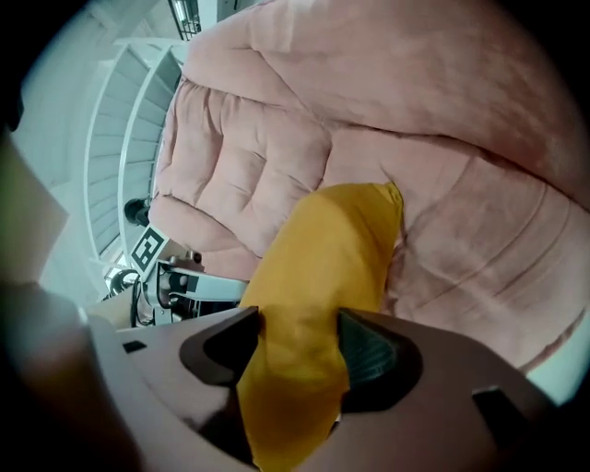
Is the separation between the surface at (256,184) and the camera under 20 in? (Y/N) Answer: Y
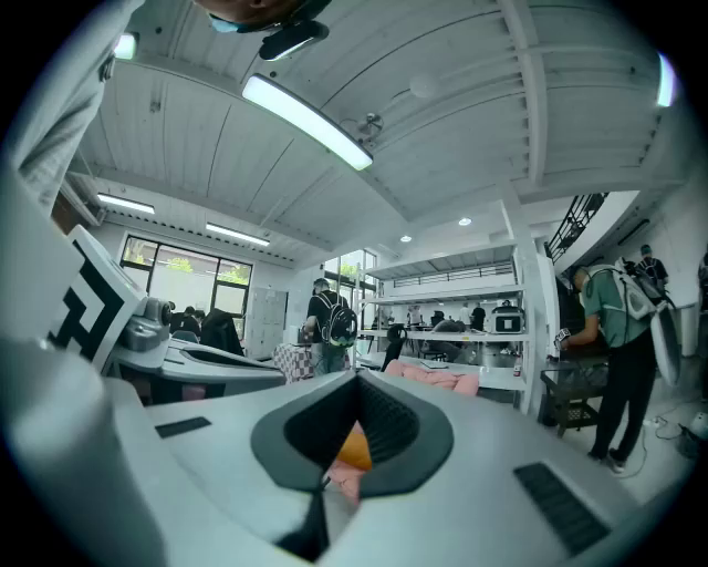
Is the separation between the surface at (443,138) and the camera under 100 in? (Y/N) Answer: Y
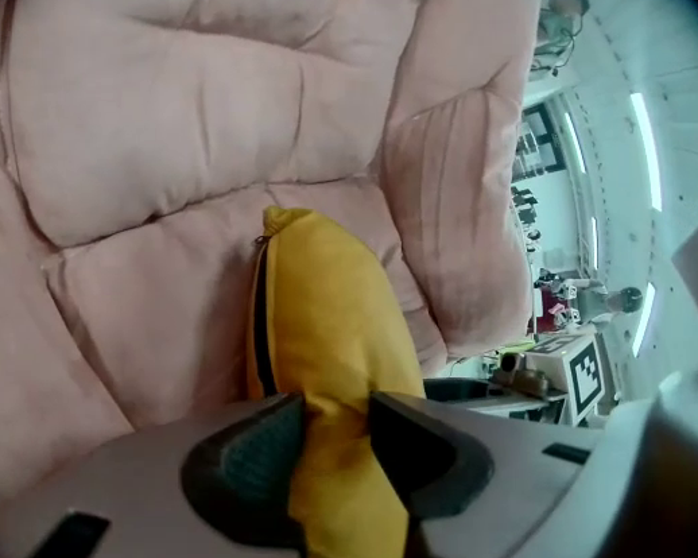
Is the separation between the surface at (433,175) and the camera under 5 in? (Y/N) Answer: N
